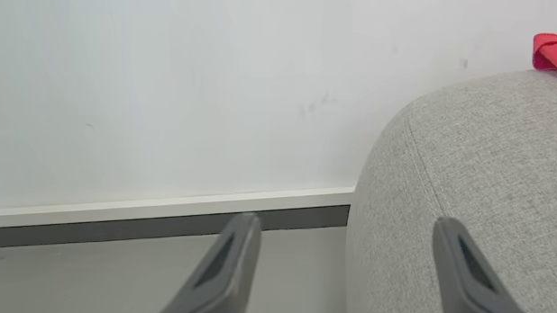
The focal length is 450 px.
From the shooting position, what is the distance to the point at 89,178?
2.164 ft

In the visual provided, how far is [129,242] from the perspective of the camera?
2.312ft

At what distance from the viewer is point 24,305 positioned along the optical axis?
61.5 cm

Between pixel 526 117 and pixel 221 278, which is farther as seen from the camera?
pixel 526 117

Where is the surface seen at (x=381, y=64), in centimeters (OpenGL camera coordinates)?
(12.8, 11.6, -54.8)

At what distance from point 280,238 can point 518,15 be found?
44.8 cm

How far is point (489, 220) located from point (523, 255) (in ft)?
0.084

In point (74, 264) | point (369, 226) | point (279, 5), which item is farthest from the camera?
point (74, 264)

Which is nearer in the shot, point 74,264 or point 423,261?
point 423,261

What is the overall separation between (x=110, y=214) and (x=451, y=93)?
1.769 ft

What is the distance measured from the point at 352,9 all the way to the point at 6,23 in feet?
1.272

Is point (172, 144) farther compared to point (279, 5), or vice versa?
point (172, 144)

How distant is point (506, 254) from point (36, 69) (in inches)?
22.65

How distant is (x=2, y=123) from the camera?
61.8 cm

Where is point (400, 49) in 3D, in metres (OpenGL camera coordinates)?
(0.149, 0.132, -0.538)

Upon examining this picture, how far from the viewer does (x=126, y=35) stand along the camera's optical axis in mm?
550

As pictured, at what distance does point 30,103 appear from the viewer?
60.2cm

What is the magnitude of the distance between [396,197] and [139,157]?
0.466 meters

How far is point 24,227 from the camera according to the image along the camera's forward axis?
708 mm

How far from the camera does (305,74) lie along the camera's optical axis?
22.12 inches

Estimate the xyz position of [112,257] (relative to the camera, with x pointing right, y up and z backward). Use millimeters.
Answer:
(-243, -151, -681)

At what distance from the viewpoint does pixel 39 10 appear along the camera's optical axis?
1.774 feet

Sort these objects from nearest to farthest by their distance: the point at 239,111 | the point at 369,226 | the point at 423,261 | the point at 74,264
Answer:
1. the point at 423,261
2. the point at 369,226
3. the point at 239,111
4. the point at 74,264
